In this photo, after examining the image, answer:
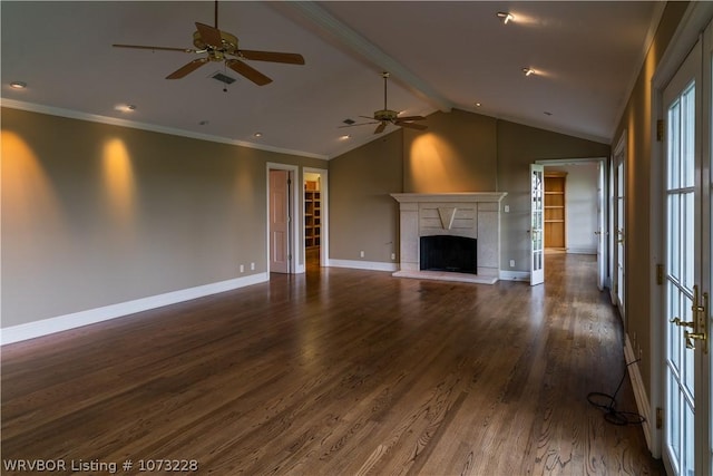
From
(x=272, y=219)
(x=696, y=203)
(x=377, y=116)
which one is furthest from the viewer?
(x=272, y=219)

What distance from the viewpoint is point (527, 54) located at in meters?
3.91

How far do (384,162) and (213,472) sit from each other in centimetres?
784

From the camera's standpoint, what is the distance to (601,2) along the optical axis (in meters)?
2.47

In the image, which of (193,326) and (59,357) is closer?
(59,357)

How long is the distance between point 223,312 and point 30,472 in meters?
3.47

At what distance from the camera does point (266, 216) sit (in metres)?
8.12

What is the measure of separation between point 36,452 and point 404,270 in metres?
7.13

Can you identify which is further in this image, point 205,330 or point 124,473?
point 205,330

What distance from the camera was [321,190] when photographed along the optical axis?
392 inches

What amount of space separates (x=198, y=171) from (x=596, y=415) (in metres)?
6.11

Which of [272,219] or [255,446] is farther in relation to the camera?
[272,219]

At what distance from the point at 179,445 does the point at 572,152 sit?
745 cm

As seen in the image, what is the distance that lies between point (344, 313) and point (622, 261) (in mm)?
3514

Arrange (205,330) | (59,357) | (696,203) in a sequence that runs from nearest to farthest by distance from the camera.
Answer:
1. (696,203)
2. (59,357)
3. (205,330)

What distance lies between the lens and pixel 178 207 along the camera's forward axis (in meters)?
6.32

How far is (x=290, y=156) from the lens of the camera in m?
8.72

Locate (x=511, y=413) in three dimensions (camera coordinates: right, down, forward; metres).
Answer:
(1.07, 1.20, 2.85)

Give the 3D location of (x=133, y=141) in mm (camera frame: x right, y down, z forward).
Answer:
(-3052, -1325, 5672)

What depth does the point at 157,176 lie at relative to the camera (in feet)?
19.7

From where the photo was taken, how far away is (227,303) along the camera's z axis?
6.25m

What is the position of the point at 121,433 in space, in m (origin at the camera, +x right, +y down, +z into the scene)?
(-1.50, 1.24, 2.65)

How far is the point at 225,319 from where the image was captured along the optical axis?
5387mm
